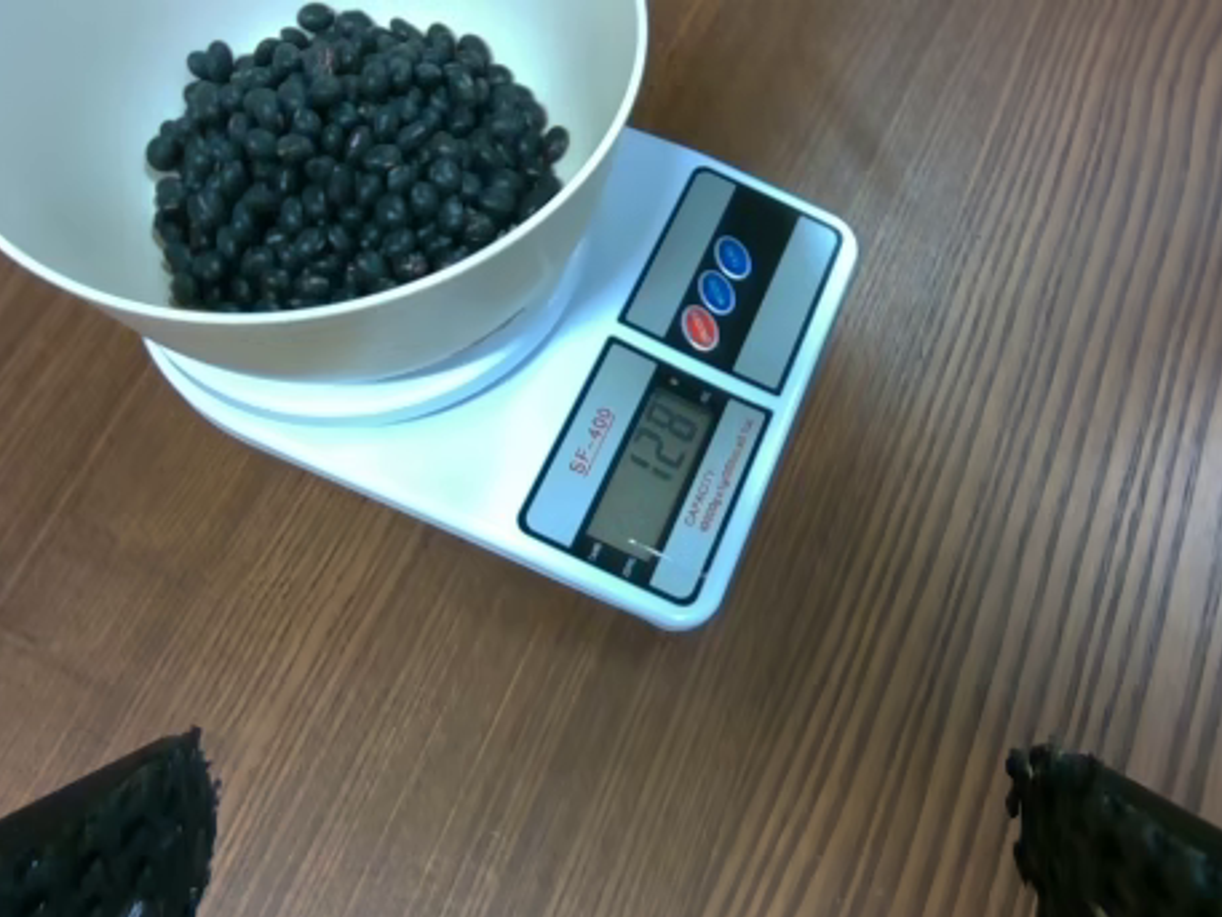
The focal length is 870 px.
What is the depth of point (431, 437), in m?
0.25
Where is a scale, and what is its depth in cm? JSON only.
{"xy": [584, 442], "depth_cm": 25.7}
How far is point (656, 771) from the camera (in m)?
0.25
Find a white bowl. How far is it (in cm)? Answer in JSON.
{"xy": [54, 78], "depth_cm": 23.0}
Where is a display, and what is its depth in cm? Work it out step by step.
Pixel: (672, 429)
Endpoints: (617, 549), (683, 400)
Size in the image = sqrt((683 - 617)^2 + (549 - 400)^2) = 163 px
Real size ≈ 5.1 cm
Distance = focal length * real size / size in the image = 870 * 5.1 / 163 = 27.2 cm
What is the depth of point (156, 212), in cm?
25.2
